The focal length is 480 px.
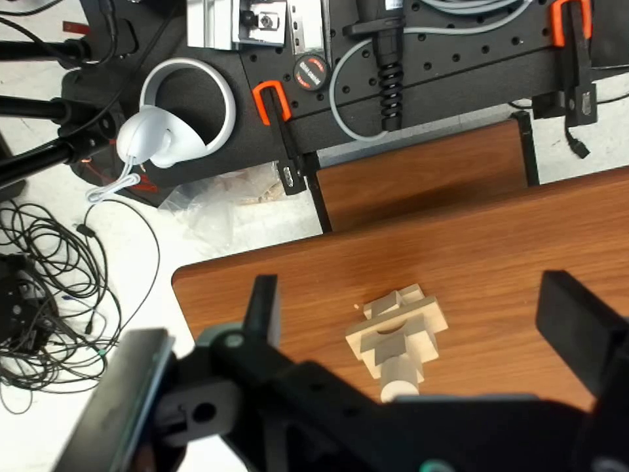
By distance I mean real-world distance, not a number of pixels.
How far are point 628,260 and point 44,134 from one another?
4.375 ft

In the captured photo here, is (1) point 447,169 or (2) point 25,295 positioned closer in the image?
(1) point 447,169

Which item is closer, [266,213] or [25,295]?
[266,213]

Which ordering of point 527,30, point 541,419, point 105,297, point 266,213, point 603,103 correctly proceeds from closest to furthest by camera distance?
point 541,419, point 527,30, point 603,103, point 266,213, point 105,297

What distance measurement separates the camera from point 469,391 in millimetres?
516

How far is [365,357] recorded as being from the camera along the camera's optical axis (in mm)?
419

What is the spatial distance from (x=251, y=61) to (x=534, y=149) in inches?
40.17

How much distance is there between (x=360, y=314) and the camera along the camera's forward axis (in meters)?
0.50

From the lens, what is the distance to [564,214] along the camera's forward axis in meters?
0.44

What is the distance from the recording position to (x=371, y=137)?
45.5 centimetres

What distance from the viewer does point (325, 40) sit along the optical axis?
0.43m

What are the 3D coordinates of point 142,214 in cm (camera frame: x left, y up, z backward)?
(47.7, 5.9, -135.2)

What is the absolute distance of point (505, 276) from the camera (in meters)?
0.47

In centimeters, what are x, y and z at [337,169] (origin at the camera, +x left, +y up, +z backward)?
(-5.9, 17.4, -125.2)

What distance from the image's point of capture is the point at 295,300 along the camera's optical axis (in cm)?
51.0

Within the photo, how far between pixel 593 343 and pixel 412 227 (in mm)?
338

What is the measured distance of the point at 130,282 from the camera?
4.709 ft

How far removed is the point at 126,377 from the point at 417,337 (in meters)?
0.33

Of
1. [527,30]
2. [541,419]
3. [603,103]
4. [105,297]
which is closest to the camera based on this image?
[541,419]

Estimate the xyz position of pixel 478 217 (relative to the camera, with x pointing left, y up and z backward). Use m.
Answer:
(-0.155, 0.017, -0.451)

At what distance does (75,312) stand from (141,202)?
0.51 metres

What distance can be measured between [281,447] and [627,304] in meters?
0.47

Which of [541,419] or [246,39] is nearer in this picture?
[541,419]
